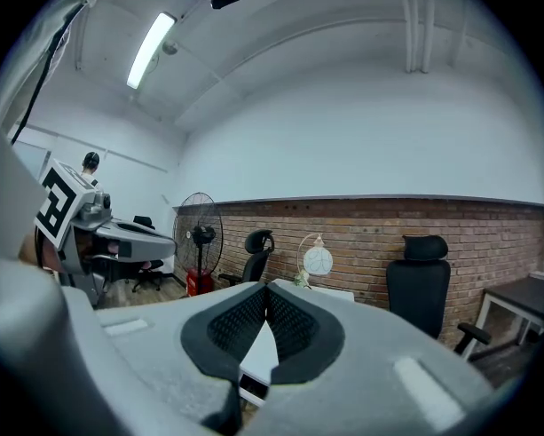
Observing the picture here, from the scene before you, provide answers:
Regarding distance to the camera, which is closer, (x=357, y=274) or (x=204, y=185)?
(x=357, y=274)

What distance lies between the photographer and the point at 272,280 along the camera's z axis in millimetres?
1173

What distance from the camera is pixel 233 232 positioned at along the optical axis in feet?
4.914

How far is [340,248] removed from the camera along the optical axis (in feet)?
3.080

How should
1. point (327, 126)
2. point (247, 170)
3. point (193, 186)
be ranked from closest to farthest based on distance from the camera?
point (327, 126), point (247, 170), point (193, 186)

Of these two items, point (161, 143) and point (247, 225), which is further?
point (161, 143)

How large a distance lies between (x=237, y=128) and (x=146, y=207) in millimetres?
2133

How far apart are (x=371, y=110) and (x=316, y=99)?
537mm

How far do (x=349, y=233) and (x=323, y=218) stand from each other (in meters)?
0.232

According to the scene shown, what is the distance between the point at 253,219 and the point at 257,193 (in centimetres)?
29.7

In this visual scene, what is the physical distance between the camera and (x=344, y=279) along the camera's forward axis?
88.4 centimetres

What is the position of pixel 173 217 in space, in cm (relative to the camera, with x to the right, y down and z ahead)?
(-200.9, -2.0, 238.5)

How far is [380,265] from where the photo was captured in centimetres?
77.8

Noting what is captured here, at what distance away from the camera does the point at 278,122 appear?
48.01 inches

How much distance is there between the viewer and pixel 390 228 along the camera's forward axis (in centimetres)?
77.8

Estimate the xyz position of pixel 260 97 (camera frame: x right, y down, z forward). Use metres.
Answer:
(-0.148, -1.600, 1.428)

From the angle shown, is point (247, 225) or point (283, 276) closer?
point (283, 276)

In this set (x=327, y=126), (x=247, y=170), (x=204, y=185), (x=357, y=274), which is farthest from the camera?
(x=204, y=185)

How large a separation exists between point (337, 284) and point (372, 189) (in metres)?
0.724

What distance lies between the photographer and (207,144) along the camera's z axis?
1869mm

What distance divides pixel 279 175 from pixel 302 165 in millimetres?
214

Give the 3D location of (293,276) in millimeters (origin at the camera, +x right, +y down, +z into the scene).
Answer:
(181, 497, 1082)

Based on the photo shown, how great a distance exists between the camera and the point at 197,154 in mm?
1996
